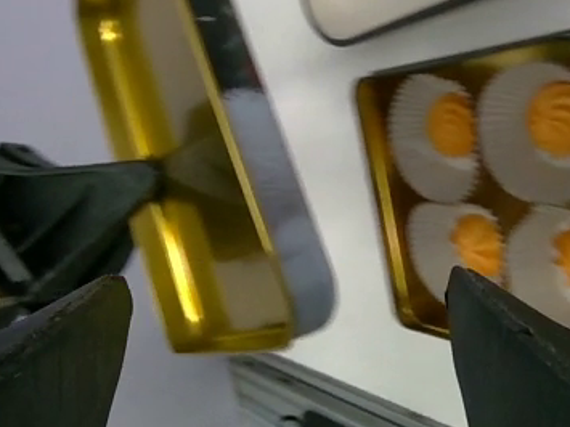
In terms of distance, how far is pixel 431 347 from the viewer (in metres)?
0.492

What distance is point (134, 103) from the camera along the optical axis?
318 mm

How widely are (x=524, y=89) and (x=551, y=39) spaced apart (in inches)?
2.29

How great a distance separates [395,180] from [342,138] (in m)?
0.111

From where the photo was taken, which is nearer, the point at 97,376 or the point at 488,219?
the point at 97,376

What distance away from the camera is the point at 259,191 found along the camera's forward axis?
0.137 metres

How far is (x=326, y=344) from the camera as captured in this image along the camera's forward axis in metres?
0.629

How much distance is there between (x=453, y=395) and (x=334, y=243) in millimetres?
164

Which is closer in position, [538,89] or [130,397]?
[538,89]

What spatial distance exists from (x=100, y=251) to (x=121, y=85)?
0.084 m

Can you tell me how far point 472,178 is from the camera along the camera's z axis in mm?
376

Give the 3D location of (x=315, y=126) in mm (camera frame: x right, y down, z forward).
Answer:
(26, -75, 541)

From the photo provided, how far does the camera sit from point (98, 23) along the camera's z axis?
324 millimetres

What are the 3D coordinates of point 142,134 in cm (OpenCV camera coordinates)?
(-7.0, -3.9, 31.6)

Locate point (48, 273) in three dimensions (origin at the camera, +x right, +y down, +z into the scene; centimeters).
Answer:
(-11.1, 2.8, 30.2)

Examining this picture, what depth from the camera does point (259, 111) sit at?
0.142 m

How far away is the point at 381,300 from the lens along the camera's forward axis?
531 mm

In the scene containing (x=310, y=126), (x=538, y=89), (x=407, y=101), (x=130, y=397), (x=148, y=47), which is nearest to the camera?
(x=148, y=47)

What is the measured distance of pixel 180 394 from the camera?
849 millimetres

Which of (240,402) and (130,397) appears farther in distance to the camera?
(240,402)

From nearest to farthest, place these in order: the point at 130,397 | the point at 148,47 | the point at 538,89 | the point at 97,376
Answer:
the point at 97,376 < the point at 148,47 < the point at 538,89 < the point at 130,397

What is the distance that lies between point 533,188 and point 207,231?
181 millimetres

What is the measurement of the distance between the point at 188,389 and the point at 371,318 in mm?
393
